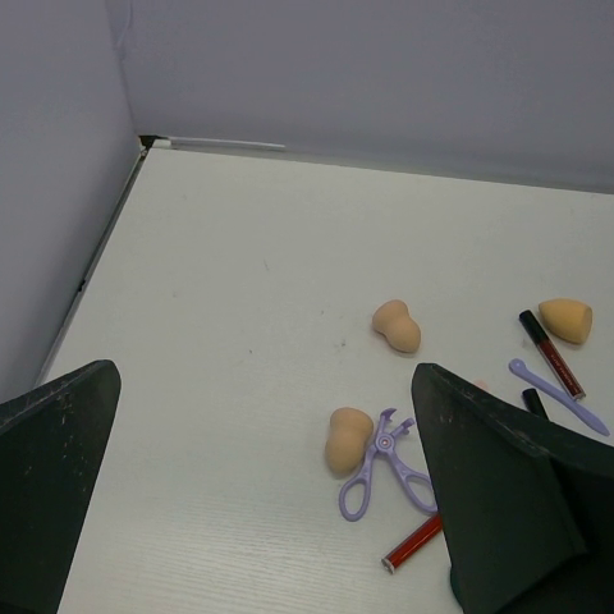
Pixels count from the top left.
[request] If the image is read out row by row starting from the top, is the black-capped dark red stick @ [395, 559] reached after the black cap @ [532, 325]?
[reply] Yes.
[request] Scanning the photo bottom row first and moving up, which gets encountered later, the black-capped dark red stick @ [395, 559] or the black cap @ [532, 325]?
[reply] The black cap.
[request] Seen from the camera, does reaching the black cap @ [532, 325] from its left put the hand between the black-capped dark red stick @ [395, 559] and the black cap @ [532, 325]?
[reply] Yes.
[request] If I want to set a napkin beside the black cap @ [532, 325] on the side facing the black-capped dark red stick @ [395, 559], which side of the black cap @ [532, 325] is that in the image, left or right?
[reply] Left.
